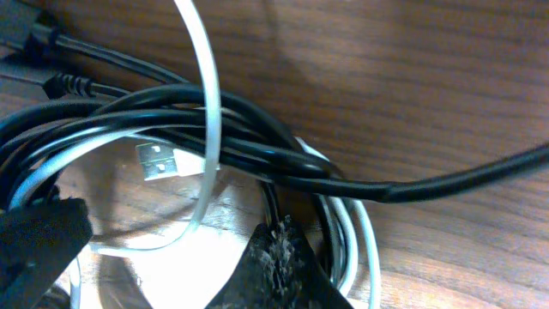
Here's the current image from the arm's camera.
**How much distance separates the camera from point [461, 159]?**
It's 0.085 meters away.

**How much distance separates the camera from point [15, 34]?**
It's 0.090 meters away.

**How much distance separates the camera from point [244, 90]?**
It's 0.089 meters away.

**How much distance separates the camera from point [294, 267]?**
It's 0.069 meters away.

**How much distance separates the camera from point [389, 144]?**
It's 0.087 meters away.

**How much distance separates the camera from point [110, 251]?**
It's 0.108 meters away.

